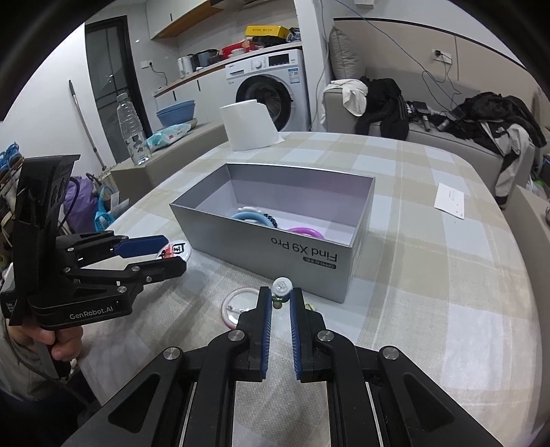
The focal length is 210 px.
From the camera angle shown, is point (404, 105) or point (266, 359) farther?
point (404, 105)

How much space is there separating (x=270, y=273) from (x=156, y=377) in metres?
0.137

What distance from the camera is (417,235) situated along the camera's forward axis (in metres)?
0.201

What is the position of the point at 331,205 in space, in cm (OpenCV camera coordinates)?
(5.3, -3.6, 21.9)

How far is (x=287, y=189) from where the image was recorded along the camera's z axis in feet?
0.772

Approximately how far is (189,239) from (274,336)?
0.145 metres

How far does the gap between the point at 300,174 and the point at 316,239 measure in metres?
0.109

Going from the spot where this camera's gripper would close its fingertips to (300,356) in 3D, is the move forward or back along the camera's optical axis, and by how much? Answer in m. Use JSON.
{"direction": "back", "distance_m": 0.061}

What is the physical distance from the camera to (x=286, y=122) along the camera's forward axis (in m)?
1.271

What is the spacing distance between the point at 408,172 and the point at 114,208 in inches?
24.39

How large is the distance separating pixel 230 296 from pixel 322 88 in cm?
139.2

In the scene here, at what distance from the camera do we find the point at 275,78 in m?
1.083

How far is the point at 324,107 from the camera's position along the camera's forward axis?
0.991 metres

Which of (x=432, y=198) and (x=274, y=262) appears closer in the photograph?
(x=274, y=262)

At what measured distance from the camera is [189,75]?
1364 millimetres

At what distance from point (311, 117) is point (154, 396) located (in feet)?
5.008

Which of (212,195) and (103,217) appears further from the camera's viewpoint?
(103,217)

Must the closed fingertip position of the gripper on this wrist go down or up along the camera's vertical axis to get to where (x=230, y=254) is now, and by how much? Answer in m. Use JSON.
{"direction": "up", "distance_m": 0.022}

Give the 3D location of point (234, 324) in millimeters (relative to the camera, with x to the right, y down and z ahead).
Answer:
(-37, 68, 156)

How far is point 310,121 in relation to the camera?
4.243 ft

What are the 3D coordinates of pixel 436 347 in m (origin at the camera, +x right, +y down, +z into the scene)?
(0.118, 0.083, 0.113)

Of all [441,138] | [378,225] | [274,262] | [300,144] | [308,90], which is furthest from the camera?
[308,90]

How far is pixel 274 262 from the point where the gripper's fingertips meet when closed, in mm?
42

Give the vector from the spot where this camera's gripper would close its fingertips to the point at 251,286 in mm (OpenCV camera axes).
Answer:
(-28, 6, 58)

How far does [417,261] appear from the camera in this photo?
17.7 cm

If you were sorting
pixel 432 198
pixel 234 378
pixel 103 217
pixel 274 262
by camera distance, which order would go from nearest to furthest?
pixel 234 378 < pixel 274 262 < pixel 432 198 < pixel 103 217

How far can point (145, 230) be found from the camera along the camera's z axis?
0.934 ft
